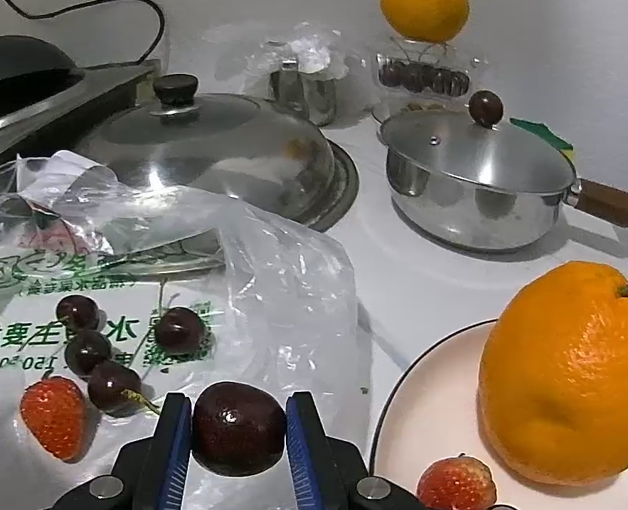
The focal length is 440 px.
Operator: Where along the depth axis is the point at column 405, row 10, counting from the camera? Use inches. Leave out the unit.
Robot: 15.2
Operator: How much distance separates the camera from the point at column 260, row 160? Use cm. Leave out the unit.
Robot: 34.3
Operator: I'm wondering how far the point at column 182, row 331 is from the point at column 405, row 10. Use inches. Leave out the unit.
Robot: 14.5
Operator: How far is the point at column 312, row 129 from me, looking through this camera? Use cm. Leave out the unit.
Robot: 40.1
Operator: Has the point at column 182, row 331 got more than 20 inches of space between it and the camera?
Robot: No.
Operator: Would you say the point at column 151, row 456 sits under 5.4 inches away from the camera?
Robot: Yes.
